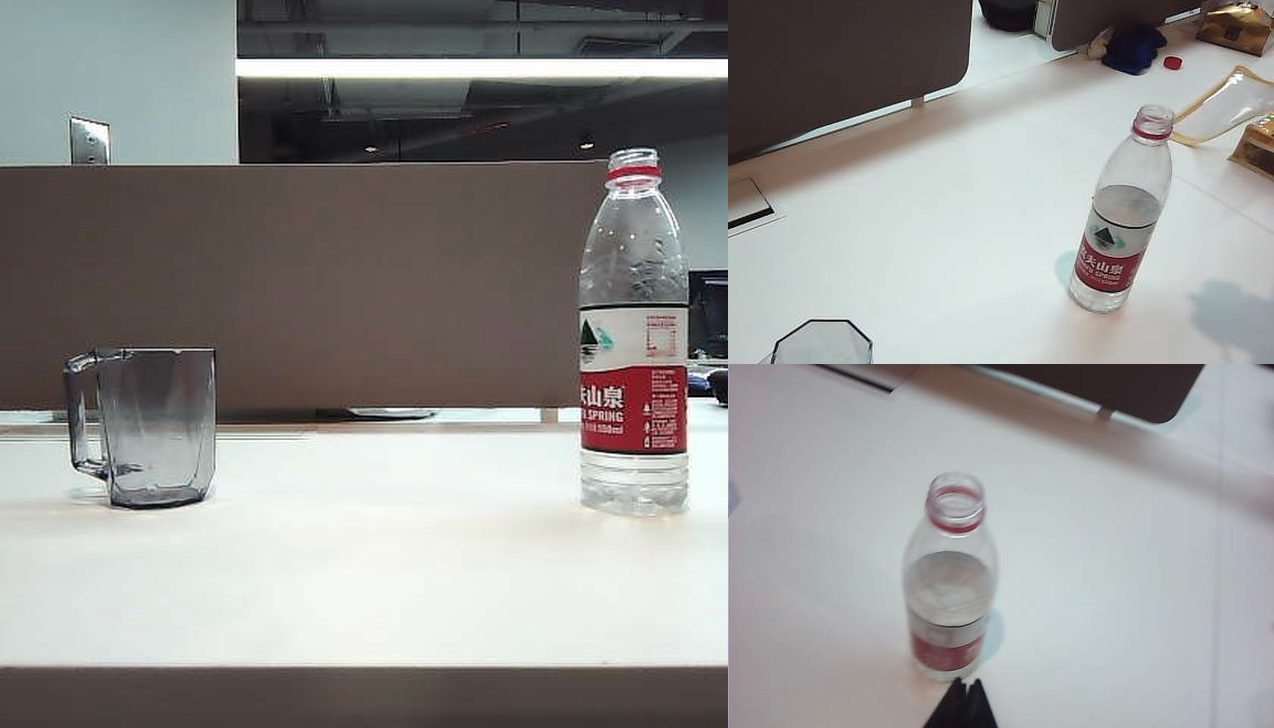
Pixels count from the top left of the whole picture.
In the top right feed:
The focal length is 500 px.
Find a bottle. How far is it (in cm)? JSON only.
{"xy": [1119, 230], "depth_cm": 46.4}
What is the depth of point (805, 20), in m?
0.662
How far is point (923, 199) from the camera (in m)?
0.696
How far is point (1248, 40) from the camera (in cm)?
104.4
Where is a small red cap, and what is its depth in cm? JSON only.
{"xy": [1171, 62], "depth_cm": 100.2}
